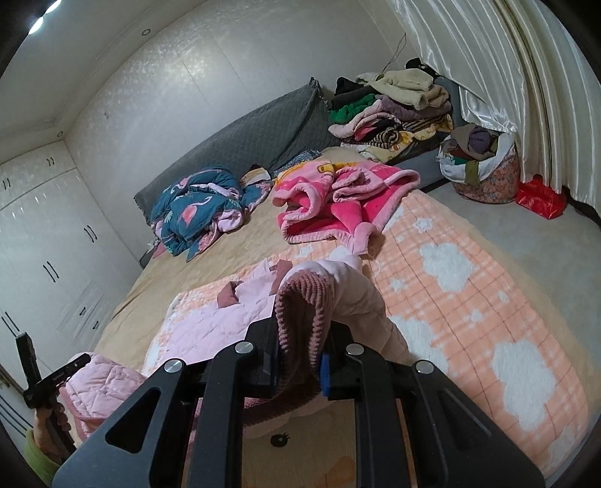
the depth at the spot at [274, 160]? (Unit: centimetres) 189.2 cm
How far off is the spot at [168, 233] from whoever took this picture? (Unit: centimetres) 147.7 cm
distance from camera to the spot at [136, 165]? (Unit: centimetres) 199.5 cm
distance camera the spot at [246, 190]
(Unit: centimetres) 150.0 cm
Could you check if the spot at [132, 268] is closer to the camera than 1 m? no
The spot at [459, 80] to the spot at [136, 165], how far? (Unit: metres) 3.094 m
